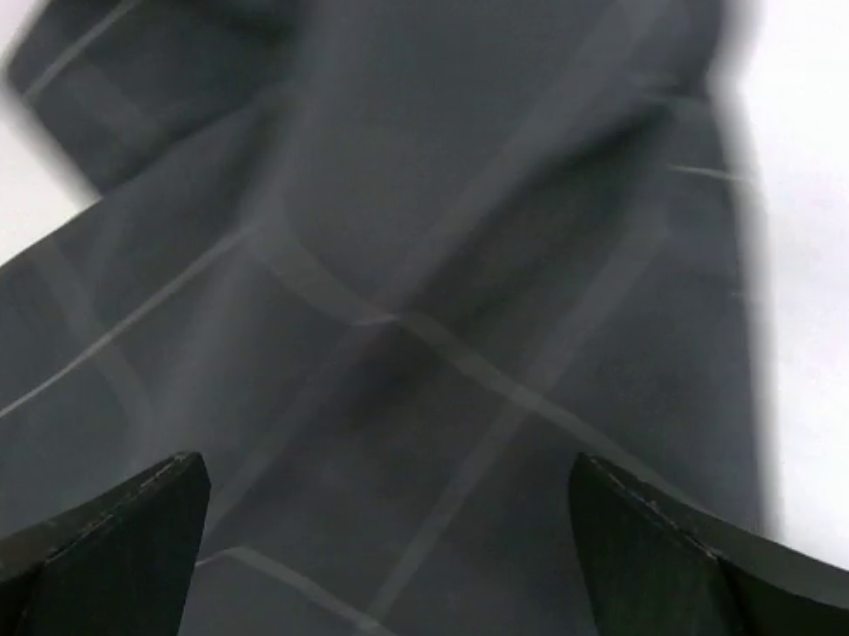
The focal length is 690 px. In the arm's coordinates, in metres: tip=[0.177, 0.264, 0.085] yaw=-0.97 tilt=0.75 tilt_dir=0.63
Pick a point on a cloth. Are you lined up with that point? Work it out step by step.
Cloth: at (402, 255)
Going straight down, the gripper lands at: (395, 410)
Error right in the picture ≈ 0.003 m
Error up in the picture ≈ 0.052 m
Picture right, in the arm's axes = (cos(yaw), sin(yaw)) = (cos(-0.97), sin(-0.97)) = (0.565, -0.825)
Picture up, in the arm's axes = (-sin(yaw), cos(yaw)) = (0.825, 0.565)
Move = error right * picture right + error up * picture up = 0.003 * (0.565, -0.825) + 0.052 * (0.825, 0.565) = (0.045, 0.027) m
Target = tip + move = (0.177, 0.264) + (0.045, 0.027) = (0.222, 0.291) m
Distance to move = sqrt(0.045^2 + 0.027^2) = 0.052 m
Lined up (within 0.02 m)? 0.052 >= 0.02, so no
